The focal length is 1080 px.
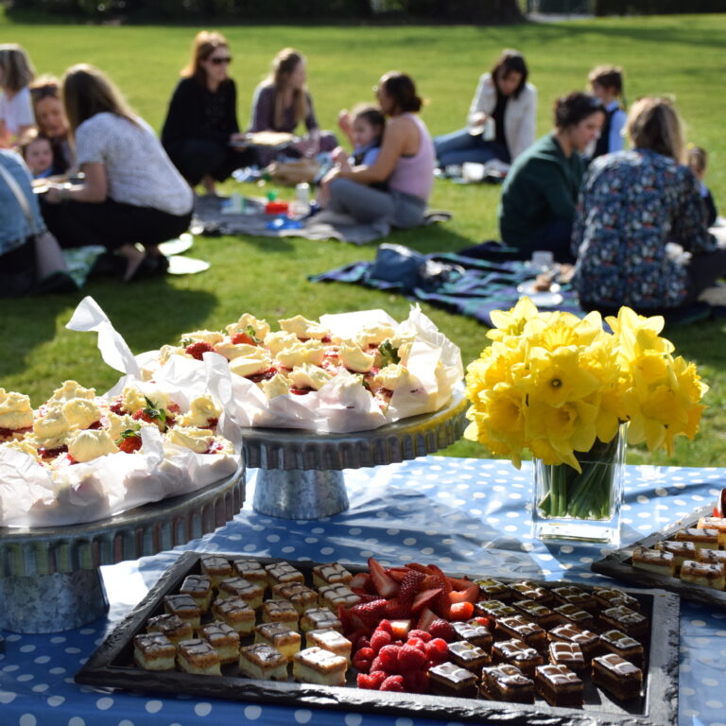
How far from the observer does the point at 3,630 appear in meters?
2.13

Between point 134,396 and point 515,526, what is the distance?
3.21ft

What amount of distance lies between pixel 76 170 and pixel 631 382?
516 centimetres

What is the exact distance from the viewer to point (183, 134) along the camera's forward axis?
28.2 feet

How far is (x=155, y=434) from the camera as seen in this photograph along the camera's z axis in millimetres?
1992

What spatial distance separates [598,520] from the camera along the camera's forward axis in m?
2.47

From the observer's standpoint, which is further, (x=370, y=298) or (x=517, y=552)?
(x=370, y=298)

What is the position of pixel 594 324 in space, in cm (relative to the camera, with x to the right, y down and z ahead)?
(49, -8, 230)

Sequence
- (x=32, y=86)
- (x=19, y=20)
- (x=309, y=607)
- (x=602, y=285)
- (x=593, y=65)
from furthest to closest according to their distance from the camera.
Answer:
(x=19, y=20), (x=593, y=65), (x=32, y=86), (x=602, y=285), (x=309, y=607)

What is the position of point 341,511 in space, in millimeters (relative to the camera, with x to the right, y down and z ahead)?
(-54, 379, 2758)

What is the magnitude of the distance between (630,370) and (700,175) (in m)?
5.02

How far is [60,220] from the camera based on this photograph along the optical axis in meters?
6.46

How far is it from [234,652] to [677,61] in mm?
21512

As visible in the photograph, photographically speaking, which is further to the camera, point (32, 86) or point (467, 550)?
point (32, 86)

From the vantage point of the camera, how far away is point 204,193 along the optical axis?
909 centimetres

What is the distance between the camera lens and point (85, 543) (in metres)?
1.88

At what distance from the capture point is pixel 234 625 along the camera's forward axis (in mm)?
2008

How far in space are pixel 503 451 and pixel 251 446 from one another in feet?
1.84

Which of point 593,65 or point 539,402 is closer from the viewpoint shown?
point 539,402

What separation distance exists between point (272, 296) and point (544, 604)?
14.3ft

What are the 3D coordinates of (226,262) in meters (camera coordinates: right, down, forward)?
(-0.89, -0.65, 7.03)

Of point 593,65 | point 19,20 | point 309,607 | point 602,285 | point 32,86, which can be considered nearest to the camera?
point 309,607

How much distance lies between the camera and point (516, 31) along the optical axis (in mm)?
27266
